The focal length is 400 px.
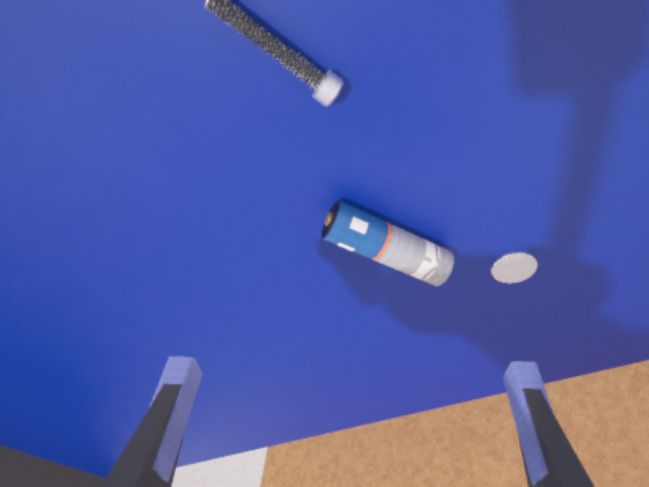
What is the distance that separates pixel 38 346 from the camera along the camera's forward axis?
0.345m

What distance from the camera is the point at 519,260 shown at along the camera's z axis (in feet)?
0.721

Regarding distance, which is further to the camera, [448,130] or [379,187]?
[379,187]

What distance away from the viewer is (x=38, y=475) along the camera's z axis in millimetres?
543

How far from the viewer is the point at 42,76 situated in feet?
0.589

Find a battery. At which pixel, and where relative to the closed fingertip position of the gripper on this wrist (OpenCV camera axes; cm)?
[387, 244], offset (2.2, -4.1, 6.5)

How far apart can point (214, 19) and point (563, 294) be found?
238 millimetres

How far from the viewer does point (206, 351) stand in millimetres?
327

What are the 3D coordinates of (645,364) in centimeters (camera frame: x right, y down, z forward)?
(44.8, 16.9, 51.9)

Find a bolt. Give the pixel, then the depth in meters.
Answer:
(287, 56), 0.152 meters

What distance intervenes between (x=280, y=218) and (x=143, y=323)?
0.511 ft

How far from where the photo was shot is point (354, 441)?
0.741m

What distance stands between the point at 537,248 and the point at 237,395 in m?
0.292

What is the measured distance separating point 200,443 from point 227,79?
0.434m

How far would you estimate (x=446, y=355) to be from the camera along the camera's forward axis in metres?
0.299

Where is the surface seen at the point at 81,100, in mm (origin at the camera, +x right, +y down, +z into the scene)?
(-104, -62, 185)

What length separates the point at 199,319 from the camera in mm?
297

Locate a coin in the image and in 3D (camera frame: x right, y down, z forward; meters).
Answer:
(514, 267), at (0.111, 0.014, 0.224)
